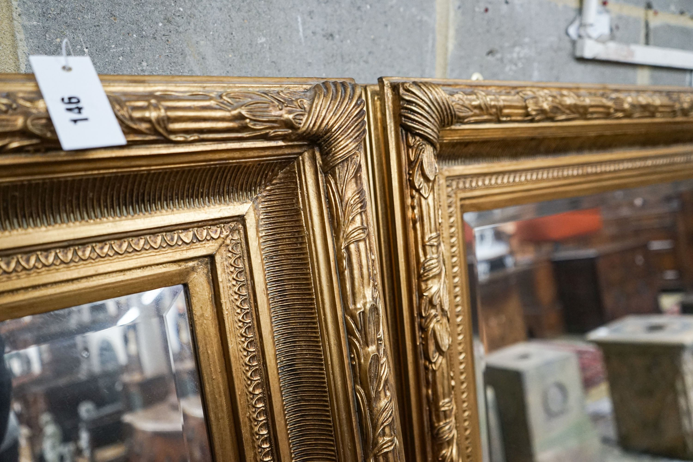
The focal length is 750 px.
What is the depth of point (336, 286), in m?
0.62
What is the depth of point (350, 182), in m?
0.62
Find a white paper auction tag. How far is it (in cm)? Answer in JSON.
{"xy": [77, 102], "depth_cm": 50.2}
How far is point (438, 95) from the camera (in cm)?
66.7
